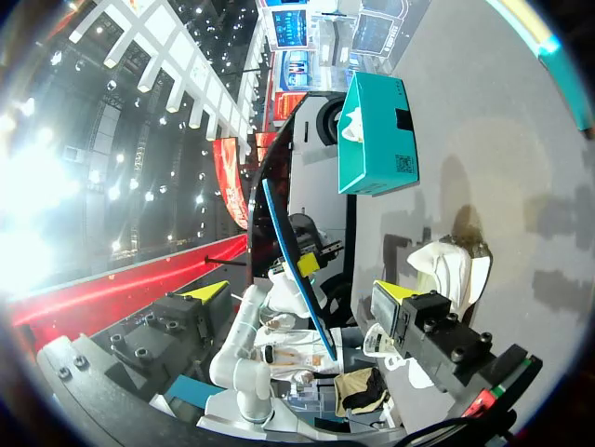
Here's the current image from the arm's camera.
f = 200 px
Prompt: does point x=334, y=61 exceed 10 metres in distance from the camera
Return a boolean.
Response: False

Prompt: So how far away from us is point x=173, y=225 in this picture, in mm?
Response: 5397 millimetres

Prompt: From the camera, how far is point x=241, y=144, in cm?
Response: 672.7 centimetres

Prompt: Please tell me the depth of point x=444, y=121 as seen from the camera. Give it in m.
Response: 0.273 metres

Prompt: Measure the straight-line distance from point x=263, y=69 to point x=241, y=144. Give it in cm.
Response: 355.4 centimetres

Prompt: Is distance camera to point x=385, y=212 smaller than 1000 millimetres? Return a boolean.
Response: True

